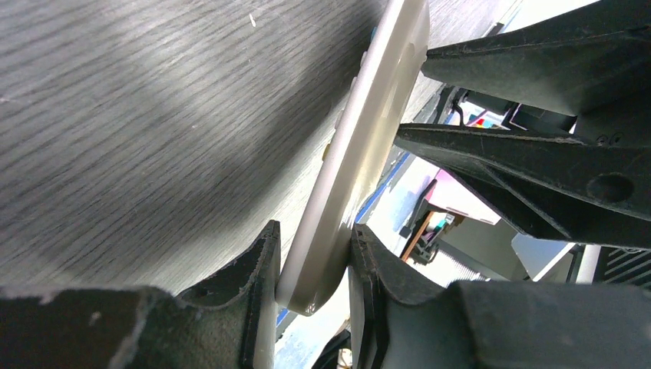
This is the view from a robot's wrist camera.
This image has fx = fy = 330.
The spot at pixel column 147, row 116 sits 78 millimetres from the camera.
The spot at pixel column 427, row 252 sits 2947 millimetres from the camera.
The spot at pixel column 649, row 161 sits 85 millimetres from the camera.
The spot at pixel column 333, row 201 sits 113 millimetres from the camera.
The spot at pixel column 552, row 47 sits 114 millimetres from the camera.
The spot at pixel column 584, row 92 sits 133 millimetres from the camera.
